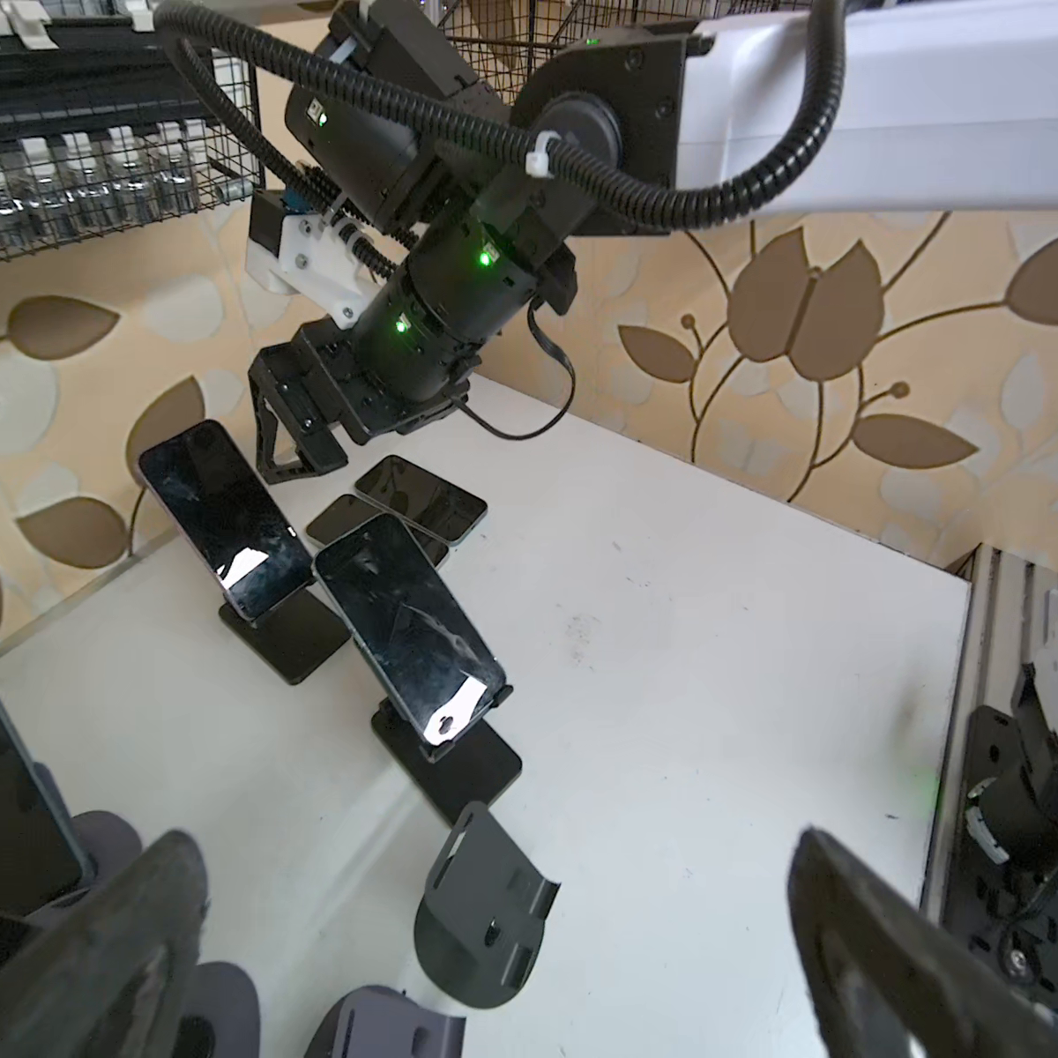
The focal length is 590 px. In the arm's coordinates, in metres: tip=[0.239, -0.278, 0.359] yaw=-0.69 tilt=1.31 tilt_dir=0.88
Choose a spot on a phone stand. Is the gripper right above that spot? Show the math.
Phone stand: at (487, 901)
Where the gripper would land: below the image
Error right in the image ≈ -0.001 m
Error up in the image ≈ 0.082 m
Image right, in the arm's axes = (cos(yaw), sin(yaw)) = (cos(-0.69), sin(-0.69)) = (0.771, -0.637)
Image up, in the arm's axes = (-sin(yaw), cos(yaw)) = (0.637, 0.771)
Move = error right × image right + error up × image up = -0.001 × (0.771, -0.637) + 0.082 × (0.637, 0.771) = (0.051, 0.064) m
Target = tip + move = (0.239, -0.278) + (0.051, 0.064) = (0.290, -0.214) m
Distance to move = √(0.051² + 0.064²) = 0.082 m
Lined up (within 0.02 m)? 0.082 ≥ 0.02, so no
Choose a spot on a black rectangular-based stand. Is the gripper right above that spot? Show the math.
Black rectangular-based stand: at (475, 769)
Where the gripper would land: below the image
Error right in the image ≈ -0.010 m
Error up in the image ≈ 0.189 m
Image right, in the arm's axes = (cos(yaw), sin(yaw)) = (cos(-0.69), sin(-0.69)) = (0.771, -0.637)
Image up, in the arm's axes = (-sin(yaw), cos(yaw)) = (0.637, 0.771)
Move = error right × image right + error up × image up = -0.010 × (0.771, -0.637) + 0.189 × (0.637, 0.771) = (0.113, 0.152) m
Target = tip + move = (0.239, -0.278) + (0.113, 0.152) = (0.352, -0.126) m
Distance to move = √(0.113² + 0.152²) = 0.189 m
Lined up (within 0.02 m)? 0.189 ≥ 0.02, so no
